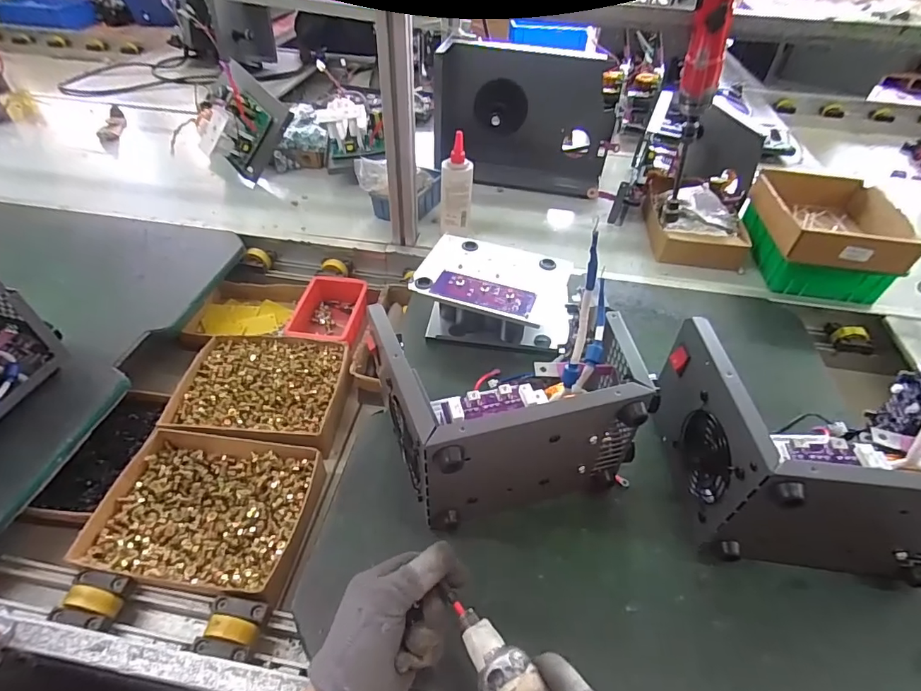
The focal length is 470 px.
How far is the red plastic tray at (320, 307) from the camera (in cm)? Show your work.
Edges: (295, 308), (364, 320)
True size ≈ 11.7 cm
Size in pixels = sqrt((364 - 295)^2 + (320 - 308)^2) = 70 px
Depth = focal length * true size / size in pixels = 470 * 11.7 / 70 = 78.6 cm
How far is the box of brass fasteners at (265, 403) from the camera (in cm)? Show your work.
Edges: (184, 373), (346, 402)
True size ≈ 23.1 cm
Size in pixels = sqrt((346 - 184)^2 + (402 - 373)^2) = 165 px
Depth = focal length * true size / size in pixels = 470 * 23.1 / 165 = 65.8 cm
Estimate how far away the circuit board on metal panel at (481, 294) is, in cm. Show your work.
Edges: (409, 282), (568, 303)
True size ≈ 23.1 cm
Size in pixels = sqrt((568 - 409)^2 + (303 - 282)^2) = 160 px
Depth = focal length * true size / size in pixels = 470 * 23.1 / 160 = 67.9 cm
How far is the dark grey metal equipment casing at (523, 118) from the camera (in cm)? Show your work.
Edges: (434, 118), (614, 118)
True size ≈ 36.3 cm
Size in pixels = 614 - 434 = 180 px
Depth = focal length * true size / size in pixels = 470 * 36.3 / 180 = 94.8 cm
